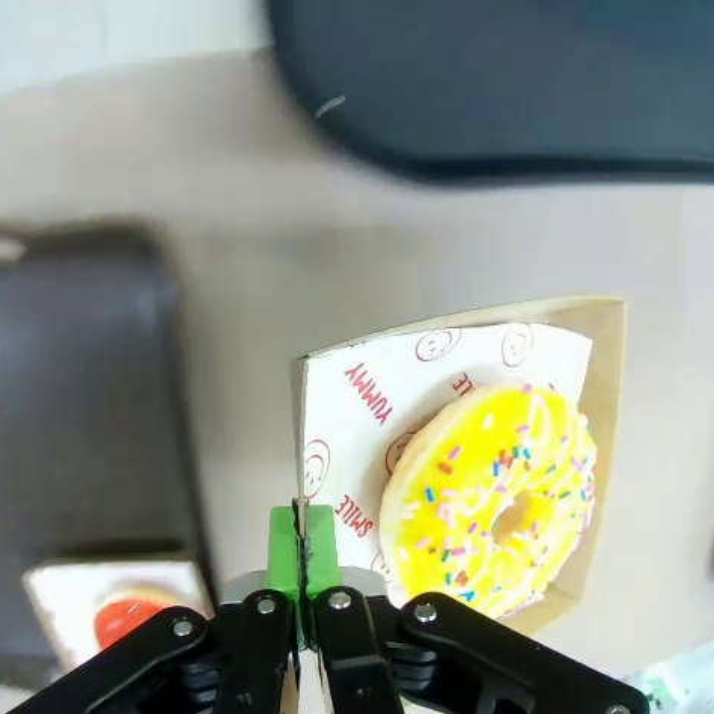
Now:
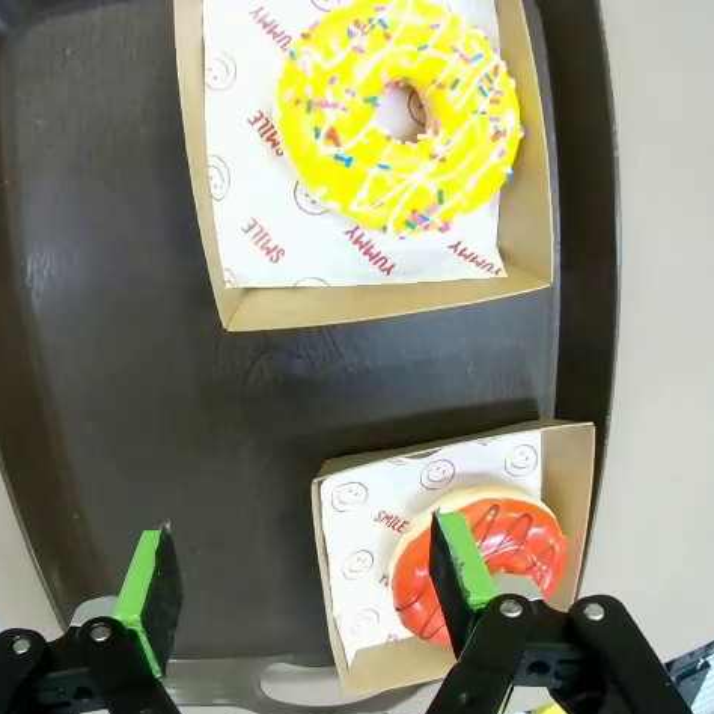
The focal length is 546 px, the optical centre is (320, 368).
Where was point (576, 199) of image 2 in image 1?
[175, 419]
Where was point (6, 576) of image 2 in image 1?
out of view
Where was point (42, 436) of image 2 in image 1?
out of view
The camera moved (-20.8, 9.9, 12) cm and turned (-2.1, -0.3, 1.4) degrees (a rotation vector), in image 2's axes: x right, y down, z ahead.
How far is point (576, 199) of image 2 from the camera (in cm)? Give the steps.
Match in image 1: (175, 419)
Lens distortion: too large to triangulate
Estimated depth ~ 22.2 cm
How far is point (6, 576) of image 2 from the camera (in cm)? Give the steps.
Match in image 1: out of view, so can't triangulate
Estimated depth ~ 26.7 cm
